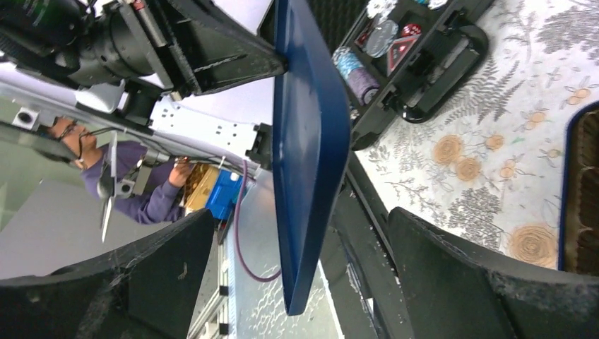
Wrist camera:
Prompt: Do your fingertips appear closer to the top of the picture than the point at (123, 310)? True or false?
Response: True.

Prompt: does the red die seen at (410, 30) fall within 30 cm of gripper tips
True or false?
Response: False.

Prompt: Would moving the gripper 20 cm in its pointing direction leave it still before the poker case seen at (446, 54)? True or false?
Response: True.

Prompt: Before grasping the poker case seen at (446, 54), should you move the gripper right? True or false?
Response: True.

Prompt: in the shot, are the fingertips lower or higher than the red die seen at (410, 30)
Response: Lower.

